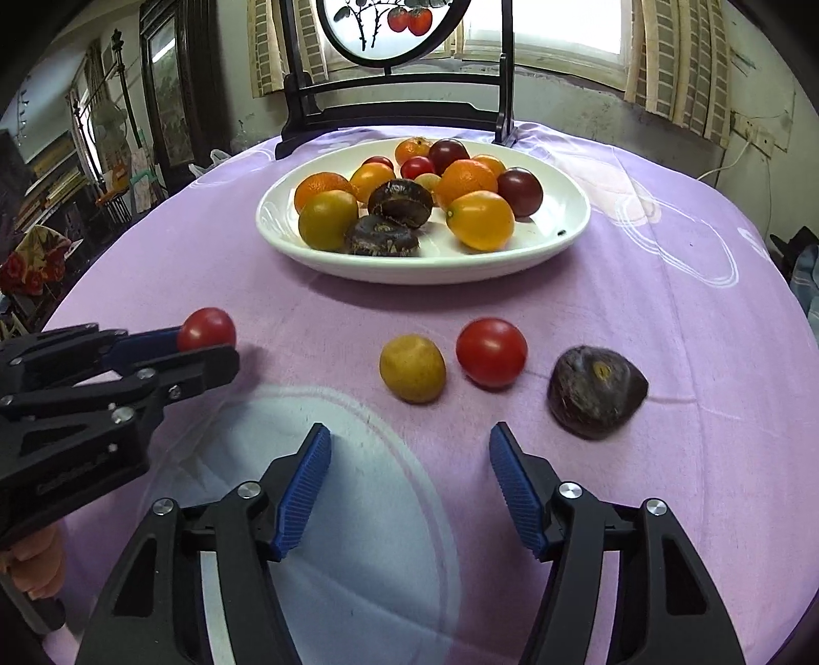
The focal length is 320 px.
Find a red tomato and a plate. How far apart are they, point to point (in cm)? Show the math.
Red tomato: at (490, 349), depth ~ 12.5 cm
Plate: at (442, 262), depth ~ 13.6 cm
Gap across the image ~ 4.3 cm
Depth gap = 13.6 - 12.5 = 1.1 cm
Total distance = sqrt(gap across the image**2 + depth gap**2) = sqrt(4.3**2 + 1.1**2) = 4.4 cm
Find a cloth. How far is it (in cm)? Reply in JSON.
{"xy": [410, 564], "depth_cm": 9.4}
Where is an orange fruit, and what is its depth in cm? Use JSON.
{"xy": [479, 218], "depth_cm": 16.5}
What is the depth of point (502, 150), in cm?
26.7
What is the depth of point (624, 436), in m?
0.116
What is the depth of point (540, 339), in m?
0.153
